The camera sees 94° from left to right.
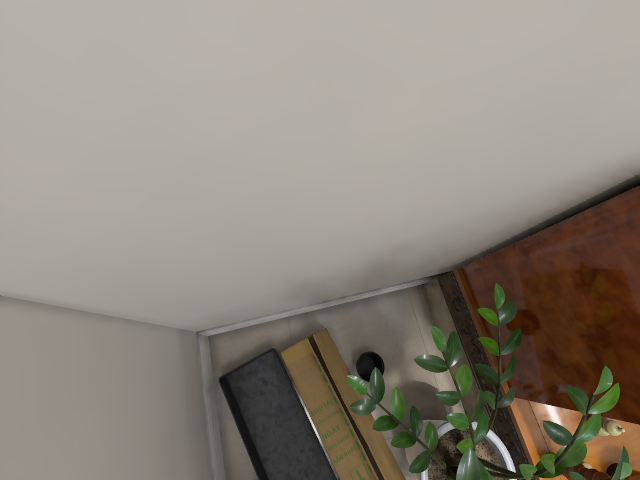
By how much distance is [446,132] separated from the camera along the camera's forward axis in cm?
23.4

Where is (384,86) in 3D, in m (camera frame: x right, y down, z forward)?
(0.037, -0.088, 0.173)

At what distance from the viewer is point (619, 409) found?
580 mm

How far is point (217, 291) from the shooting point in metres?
0.54

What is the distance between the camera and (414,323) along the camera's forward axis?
1194 millimetres

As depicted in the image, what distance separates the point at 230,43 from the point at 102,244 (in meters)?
0.23

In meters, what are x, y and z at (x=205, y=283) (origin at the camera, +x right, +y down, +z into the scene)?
(-0.181, 0.069, 0.474)

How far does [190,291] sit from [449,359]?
1.633 ft

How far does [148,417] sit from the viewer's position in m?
0.58

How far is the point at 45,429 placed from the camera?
342mm

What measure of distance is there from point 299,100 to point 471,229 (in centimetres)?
51.3

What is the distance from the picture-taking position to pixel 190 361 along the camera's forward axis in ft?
2.93

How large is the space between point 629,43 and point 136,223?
36.9 centimetres

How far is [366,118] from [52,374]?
0.47 metres

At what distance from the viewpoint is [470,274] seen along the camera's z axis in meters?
0.94

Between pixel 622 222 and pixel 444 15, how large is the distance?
23.56 inches

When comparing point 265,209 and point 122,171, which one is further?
point 265,209

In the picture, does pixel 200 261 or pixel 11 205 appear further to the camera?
pixel 200 261

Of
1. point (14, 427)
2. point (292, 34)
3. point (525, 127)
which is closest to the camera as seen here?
point (292, 34)

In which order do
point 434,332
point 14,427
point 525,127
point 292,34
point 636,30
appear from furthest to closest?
1. point 434,332
2. point 14,427
3. point 525,127
4. point 636,30
5. point 292,34

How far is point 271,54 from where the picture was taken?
0.449 ft

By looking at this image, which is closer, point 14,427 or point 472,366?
point 14,427

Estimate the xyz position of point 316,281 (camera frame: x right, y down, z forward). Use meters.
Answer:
(-0.008, 0.095, 0.690)
